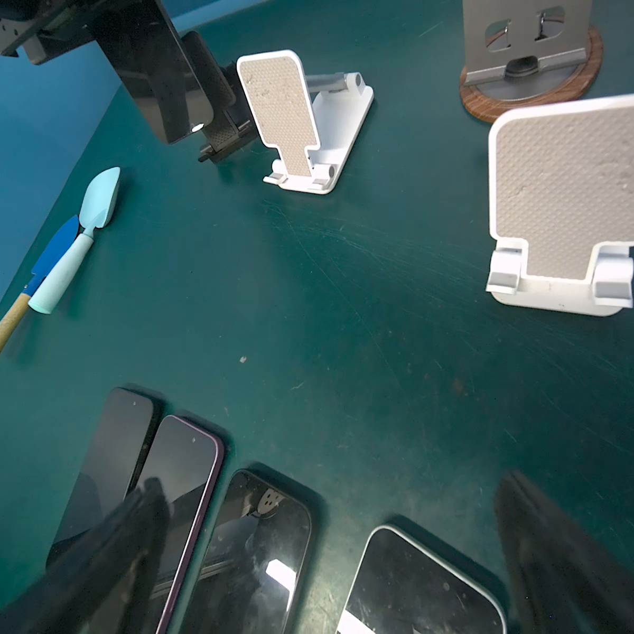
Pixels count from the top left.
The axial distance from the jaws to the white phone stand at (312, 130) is 25 cm.
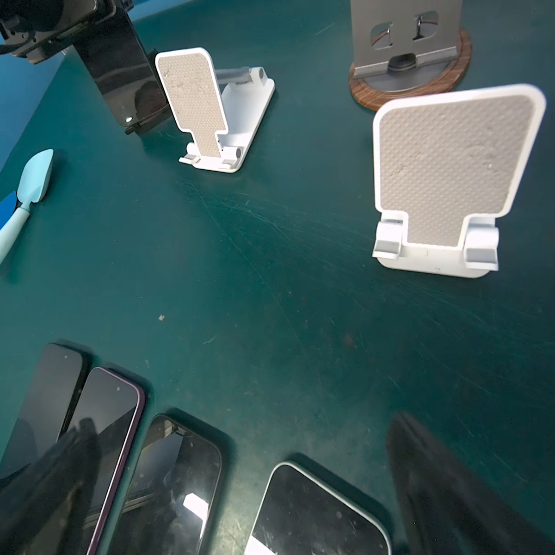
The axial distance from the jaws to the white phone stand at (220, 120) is 25 cm.
